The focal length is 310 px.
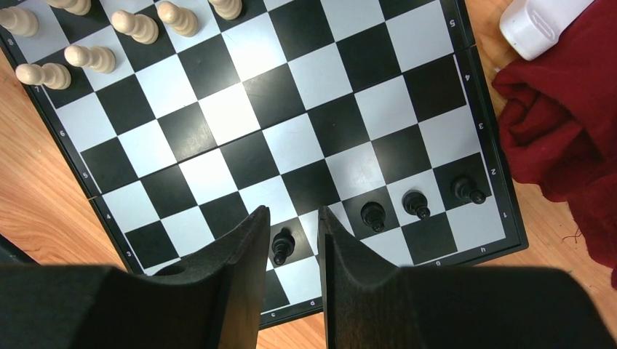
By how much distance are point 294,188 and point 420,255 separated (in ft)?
0.329

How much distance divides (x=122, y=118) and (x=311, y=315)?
0.672 feet

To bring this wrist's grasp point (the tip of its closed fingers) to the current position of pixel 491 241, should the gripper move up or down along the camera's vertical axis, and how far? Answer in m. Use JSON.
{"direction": "down", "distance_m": 0.027}

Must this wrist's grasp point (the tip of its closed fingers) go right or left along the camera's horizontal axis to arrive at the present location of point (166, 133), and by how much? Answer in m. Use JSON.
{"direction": "left", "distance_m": 0.087}

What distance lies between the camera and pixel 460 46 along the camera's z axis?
0.609 feet

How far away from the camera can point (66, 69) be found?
0.661ft

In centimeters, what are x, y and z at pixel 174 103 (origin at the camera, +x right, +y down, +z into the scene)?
(-8.5, -4.5, 20.4)

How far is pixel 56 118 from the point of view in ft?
0.694

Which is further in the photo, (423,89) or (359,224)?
(359,224)

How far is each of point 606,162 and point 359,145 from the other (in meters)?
0.124

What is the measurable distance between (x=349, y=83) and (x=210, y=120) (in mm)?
93

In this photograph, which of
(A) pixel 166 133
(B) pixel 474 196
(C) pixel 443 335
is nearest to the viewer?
(C) pixel 443 335

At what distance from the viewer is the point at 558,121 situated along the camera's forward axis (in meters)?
0.171

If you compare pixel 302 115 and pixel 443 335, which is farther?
pixel 302 115

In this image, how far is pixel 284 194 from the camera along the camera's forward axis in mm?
213

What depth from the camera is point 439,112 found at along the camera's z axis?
19.5cm

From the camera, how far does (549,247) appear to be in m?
0.228

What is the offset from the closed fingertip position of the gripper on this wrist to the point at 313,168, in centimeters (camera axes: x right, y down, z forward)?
(1.1, -2.2, 5.9)

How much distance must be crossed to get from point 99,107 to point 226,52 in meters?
0.095

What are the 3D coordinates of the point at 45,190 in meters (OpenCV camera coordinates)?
(-0.203, 0.014, 0.242)

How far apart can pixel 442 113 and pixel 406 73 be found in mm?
34

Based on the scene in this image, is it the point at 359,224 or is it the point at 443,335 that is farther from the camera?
the point at 359,224

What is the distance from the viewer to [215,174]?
0.700ft

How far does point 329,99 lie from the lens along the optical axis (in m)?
0.197

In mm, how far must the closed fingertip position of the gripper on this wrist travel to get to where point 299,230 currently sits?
73

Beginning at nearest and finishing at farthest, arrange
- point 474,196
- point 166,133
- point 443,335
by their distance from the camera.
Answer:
point 443,335
point 474,196
point 166,133

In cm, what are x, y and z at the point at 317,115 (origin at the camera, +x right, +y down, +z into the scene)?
(0.8, -3.6, 20.0)
